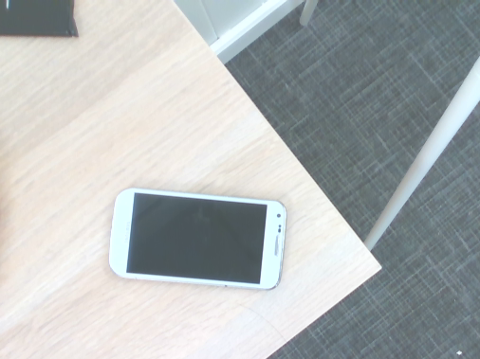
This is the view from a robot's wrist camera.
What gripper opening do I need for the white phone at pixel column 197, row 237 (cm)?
~6.7cm

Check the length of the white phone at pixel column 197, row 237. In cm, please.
~13.1cm

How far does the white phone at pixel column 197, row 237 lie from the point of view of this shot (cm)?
~43.6cm

